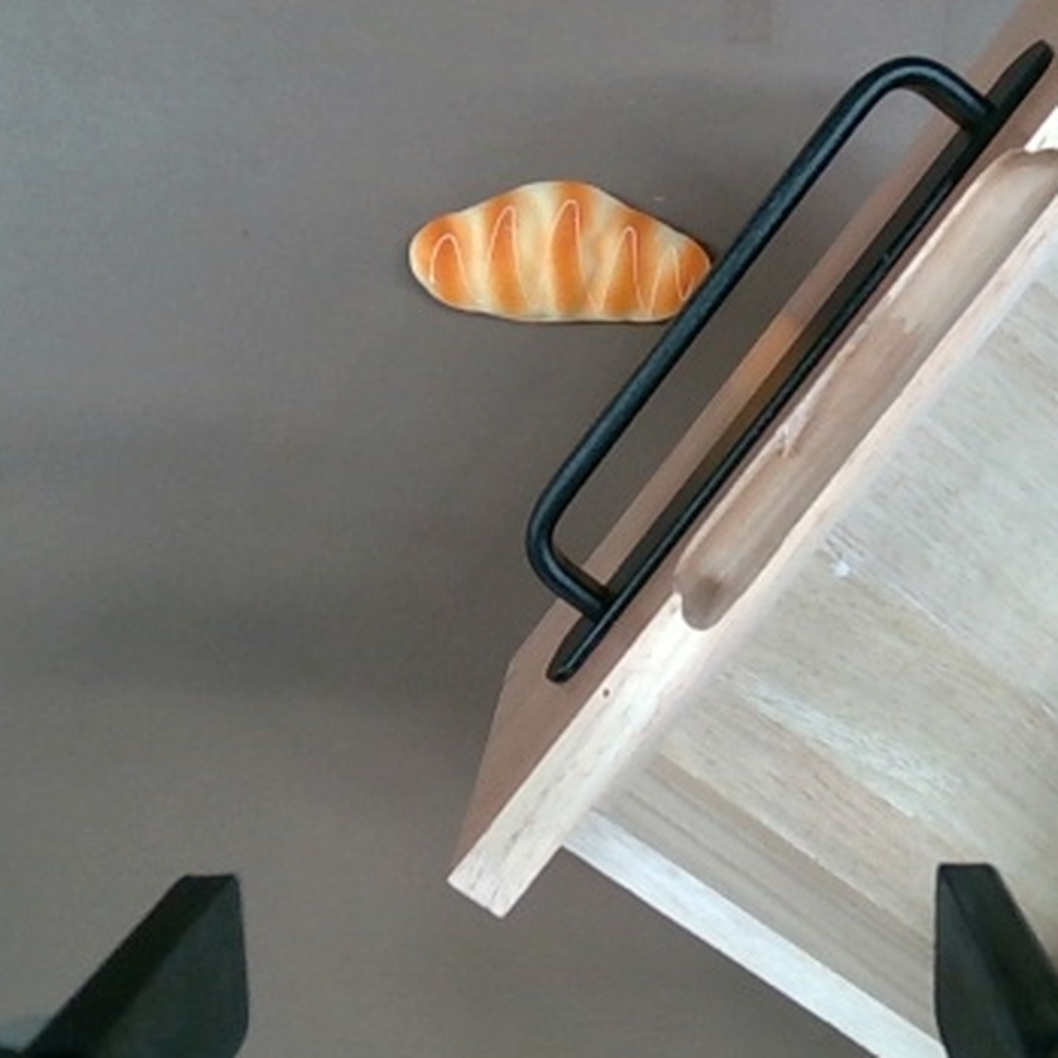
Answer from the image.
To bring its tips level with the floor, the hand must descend 16.1 inches.
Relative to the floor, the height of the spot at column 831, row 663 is 8.2 inches.
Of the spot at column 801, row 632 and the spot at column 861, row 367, the spot at column 801, row 632 is lower.
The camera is 22.1 inches above the floor.
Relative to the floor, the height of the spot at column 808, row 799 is 8.2 inches.
